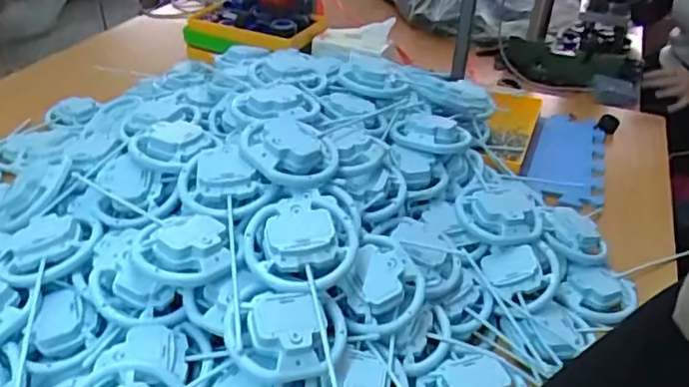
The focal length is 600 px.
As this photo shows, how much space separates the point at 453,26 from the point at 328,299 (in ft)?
4.026

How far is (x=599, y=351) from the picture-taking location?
38.5 centimetres

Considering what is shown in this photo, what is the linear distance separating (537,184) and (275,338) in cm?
58.0

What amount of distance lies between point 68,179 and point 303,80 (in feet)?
1.053

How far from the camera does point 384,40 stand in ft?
4.092

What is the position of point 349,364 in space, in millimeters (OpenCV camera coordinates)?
(5, 154, 536)

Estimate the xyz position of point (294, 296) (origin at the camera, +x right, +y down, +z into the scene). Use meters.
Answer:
(-0.044, 0.090, 0.521)

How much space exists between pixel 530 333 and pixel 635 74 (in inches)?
41.42

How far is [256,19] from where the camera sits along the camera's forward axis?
1238mm

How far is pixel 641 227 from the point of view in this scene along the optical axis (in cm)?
119.7

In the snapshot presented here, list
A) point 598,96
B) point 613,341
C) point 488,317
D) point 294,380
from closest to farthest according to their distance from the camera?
1. point 613,341
2. point 294,380
3. point 488,317
4. point 598,96

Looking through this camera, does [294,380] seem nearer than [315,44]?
Yes

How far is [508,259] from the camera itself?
694 mm

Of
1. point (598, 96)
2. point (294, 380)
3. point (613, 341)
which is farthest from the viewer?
point (598, 96)

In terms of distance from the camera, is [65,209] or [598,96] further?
[598,96]

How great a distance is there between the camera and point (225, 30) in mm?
1220

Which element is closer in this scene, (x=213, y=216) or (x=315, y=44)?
(x=213, y=216)

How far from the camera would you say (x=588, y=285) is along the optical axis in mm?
723

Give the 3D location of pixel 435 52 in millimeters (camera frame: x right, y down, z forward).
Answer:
(264, -409, 1723)

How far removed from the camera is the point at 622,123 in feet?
3.874

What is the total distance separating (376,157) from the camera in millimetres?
691

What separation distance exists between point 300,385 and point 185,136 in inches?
12.45

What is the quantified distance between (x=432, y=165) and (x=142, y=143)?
1.146 feet
